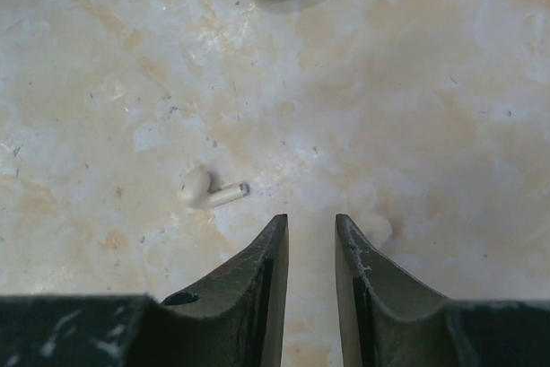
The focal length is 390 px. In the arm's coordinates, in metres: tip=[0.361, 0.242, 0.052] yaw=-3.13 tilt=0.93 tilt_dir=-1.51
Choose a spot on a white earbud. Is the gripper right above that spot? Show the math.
White earbud: at (194, 195)
Spot straight below the gripper: (318, 218)
Offset right in the image ~ -0.057 m
Offset up in the image ~ 0.012 m
Image right, in the arm's axes = (cos(yaw), sin(yaw)) = (cos(-3.13), sin(-3.13)) = (-1.000, -0.012)
Image up, in the arm's axes = (-sin(yaw), cos(yaw)) = (0.012, -1.000)
Move = offset right * image right + offset up * image up = -0.057 * (-1.000, -0.012) + 0.012 * (0.012, -1.000) = (0.057, -0.011) m
Goal = tip + move = (0.361, 0.242) + (0.057, -0.011) = (0.418, 0.231) m
Distance to move = sqrt(0.057**2 + (-0.011)**2) = 0.058 m
Lined up (within 0.02 m)? 0.058 >= 0.02, so no
